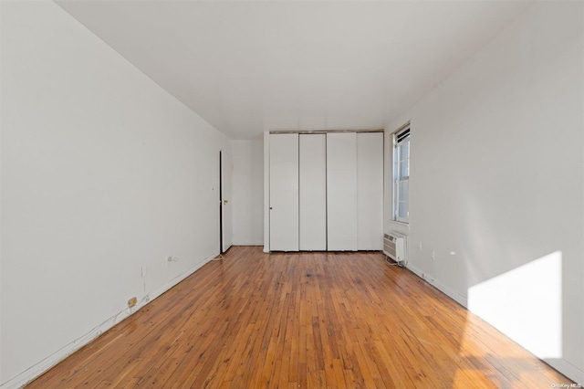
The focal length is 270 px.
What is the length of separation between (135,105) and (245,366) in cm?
271

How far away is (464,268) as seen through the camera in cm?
282

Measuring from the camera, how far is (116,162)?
2.56 m

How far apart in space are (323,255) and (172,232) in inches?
118

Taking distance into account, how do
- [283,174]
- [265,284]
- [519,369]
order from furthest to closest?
[283,174] → [265,284] → [519,369]

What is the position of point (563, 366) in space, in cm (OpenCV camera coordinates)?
(174, 110, 173)

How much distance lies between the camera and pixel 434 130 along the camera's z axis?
11.5 ft

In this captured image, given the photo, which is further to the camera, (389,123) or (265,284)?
(389,123)

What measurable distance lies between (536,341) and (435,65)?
8.55 ft

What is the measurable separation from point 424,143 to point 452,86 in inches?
34.4

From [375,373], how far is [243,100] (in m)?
3.50

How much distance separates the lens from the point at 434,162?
3.49m

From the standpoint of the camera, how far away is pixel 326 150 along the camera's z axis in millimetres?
5746

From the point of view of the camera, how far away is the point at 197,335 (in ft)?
7.59

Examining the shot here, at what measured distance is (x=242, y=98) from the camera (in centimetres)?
376

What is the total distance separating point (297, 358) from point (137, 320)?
1.66m

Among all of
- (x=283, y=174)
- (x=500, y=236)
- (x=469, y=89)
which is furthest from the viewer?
(x=283, y=174)

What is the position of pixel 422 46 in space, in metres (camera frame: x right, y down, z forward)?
(1.21, -1.37, 2.49)

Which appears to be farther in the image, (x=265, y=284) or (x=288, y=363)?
(x=265, y=284)

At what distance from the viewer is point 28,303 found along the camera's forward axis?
172 centimetres

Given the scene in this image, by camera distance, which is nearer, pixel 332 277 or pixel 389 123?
pixel 332 277

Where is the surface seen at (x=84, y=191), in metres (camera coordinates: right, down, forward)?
(-1.67, -0.03, 2.17)

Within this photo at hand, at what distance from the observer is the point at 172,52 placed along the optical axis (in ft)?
8.43
